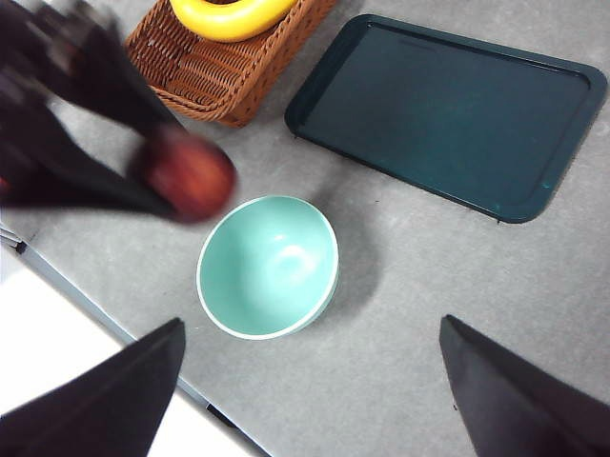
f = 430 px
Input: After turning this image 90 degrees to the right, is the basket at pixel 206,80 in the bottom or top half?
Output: Top
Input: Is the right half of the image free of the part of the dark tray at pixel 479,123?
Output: No
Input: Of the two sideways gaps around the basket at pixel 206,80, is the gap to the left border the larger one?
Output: No
